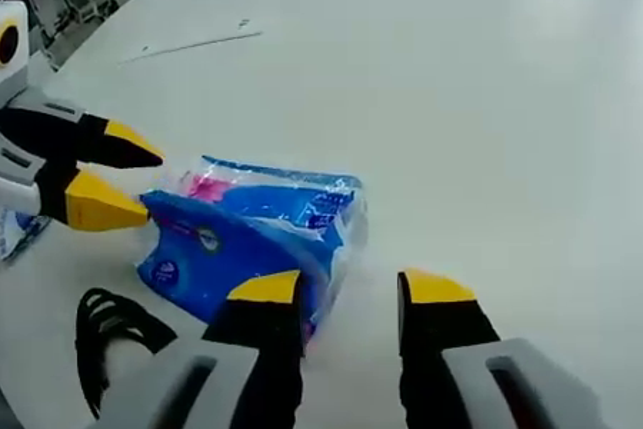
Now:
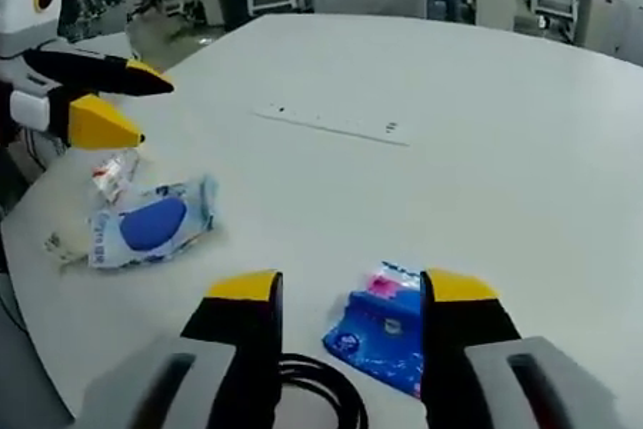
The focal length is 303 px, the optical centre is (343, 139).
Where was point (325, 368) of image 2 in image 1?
[134, 308]
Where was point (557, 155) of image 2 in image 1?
[455, 0]
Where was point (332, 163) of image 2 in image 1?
[178, 76]
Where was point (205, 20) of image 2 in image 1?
hidden
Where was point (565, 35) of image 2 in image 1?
out of view
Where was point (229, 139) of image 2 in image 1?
[98, 94]
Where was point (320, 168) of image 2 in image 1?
[166, 84]
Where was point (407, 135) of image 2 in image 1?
[261, 24]
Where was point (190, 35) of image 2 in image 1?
hidden
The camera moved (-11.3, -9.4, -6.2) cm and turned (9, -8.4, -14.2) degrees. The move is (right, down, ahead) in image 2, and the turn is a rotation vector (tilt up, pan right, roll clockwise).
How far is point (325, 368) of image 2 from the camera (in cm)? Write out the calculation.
In image 1: (134, 308)
Lens distortion: too large to triangulate
Depth ≈ 18.9 cm
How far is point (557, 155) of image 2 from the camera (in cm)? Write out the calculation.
In image 1: (455, 0)
Lens distortion: too large to triangulate
Depth ≈ 36.5 cm
